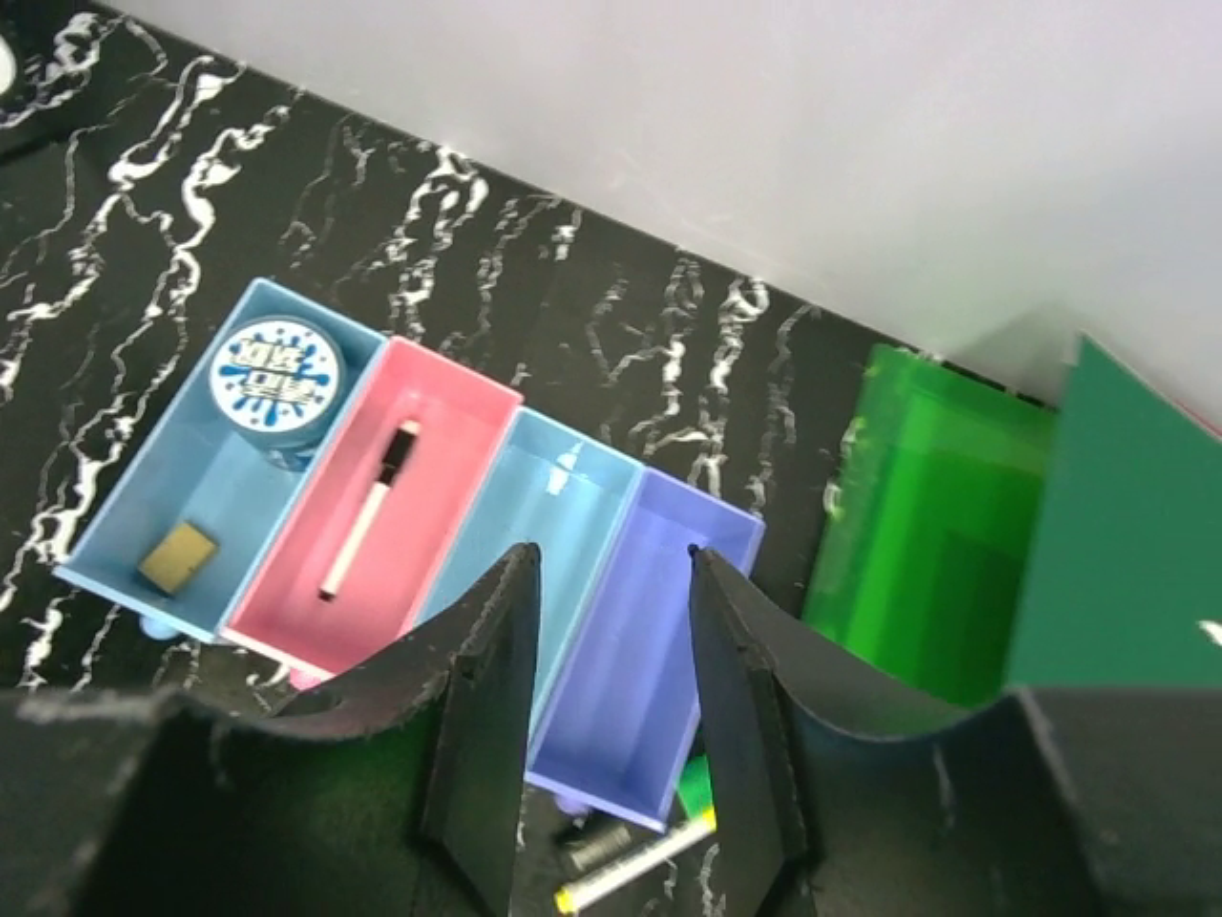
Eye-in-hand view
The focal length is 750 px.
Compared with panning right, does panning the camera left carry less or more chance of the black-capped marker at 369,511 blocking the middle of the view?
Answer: more
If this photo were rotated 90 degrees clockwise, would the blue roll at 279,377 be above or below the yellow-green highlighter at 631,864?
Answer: above
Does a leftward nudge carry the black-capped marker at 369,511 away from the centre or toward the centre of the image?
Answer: away from the centre
